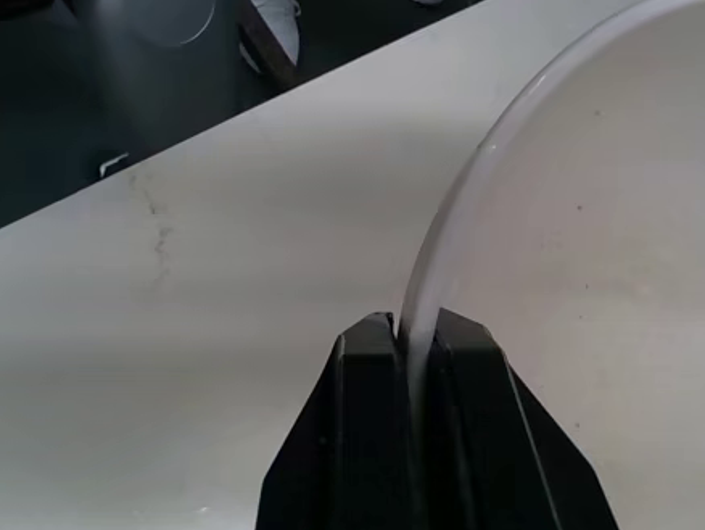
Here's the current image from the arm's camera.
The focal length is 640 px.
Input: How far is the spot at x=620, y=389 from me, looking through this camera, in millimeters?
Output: I'd say 131 mm.
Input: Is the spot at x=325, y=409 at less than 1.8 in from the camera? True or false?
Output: false
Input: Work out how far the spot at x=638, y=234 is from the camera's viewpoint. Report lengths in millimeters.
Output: It's roughly 126 mm from the lens.
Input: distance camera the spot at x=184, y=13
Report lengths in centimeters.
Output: Roughly 38.7 cm.
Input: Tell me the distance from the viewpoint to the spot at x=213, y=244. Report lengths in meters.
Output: About 0.254 m.
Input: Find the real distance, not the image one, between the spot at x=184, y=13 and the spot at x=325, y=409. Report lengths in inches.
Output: Just about 14.5 in.
